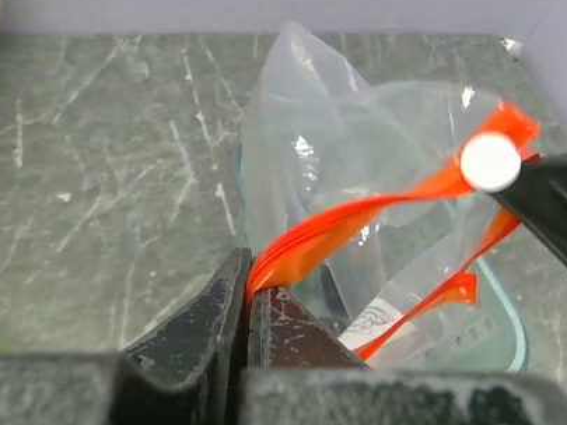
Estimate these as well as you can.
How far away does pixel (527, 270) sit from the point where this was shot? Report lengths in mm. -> 722mm
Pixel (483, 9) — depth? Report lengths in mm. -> 940mm
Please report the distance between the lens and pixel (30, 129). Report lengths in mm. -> 646mm
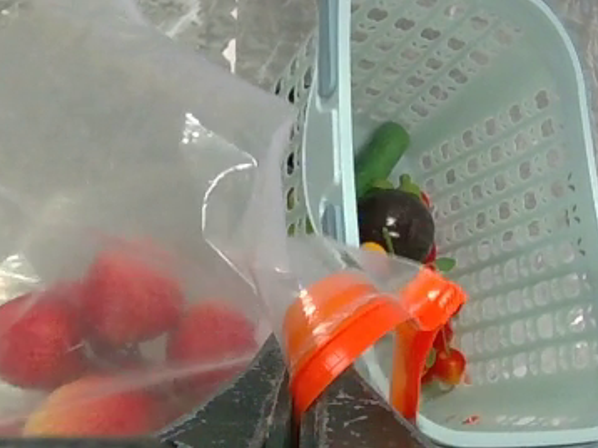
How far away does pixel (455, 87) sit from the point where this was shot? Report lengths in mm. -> 488mm
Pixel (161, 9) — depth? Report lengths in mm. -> 489mm
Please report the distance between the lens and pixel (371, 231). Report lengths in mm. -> 447mm
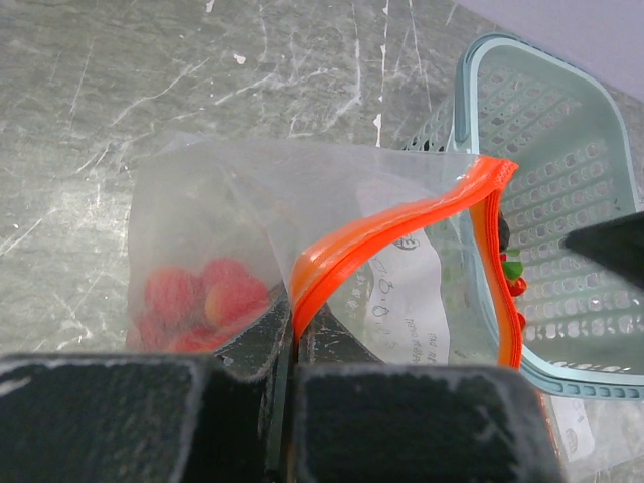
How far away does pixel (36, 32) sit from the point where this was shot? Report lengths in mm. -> 359mm
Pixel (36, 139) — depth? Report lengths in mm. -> 333mm
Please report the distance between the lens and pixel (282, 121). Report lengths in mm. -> 433mm
